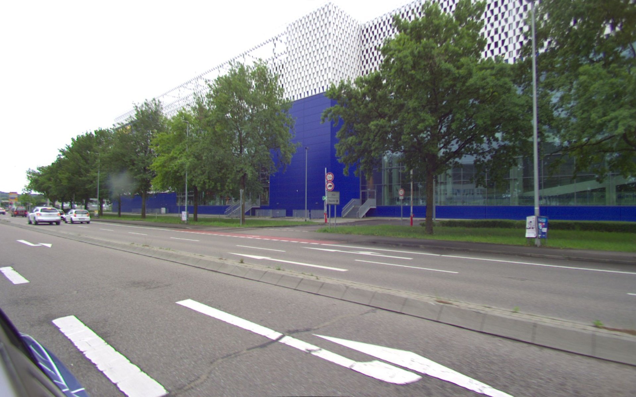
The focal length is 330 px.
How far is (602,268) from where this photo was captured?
8908 millimetres

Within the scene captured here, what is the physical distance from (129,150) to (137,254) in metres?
43.3

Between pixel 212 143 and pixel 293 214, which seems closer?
pixel 212 143

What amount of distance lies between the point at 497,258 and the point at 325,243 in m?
7.59

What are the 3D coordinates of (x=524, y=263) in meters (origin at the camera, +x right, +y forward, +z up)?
(6.24, 9.76, -1.89)

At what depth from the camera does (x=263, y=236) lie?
69.4 feet

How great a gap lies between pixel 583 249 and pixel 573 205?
25.5 metres

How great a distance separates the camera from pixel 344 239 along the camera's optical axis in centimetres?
1806

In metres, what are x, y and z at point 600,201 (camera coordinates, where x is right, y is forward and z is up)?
(27.13, 31.26, -0.37)

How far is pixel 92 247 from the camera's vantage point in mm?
12279

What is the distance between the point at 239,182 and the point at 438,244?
24.7 m

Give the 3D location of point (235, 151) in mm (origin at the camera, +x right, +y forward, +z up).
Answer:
(-8260, 35135, 4800)

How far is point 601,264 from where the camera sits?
1022 cm

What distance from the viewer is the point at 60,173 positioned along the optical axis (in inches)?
2393

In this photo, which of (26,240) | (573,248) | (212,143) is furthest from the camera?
(212,143)

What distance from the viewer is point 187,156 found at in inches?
1288

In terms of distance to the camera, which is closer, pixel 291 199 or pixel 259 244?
pixel 259 244

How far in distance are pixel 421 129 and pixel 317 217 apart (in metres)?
28.3

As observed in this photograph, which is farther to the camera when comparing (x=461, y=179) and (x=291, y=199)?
(x=291, y=199)

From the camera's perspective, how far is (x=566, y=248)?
12.7 metres

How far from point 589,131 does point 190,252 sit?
1535 centimetres

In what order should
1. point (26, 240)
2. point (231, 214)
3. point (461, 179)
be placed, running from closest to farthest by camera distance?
point (26, 240) → point (461, 179) → point (231, 214)

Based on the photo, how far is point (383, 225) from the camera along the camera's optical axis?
27.2 metres
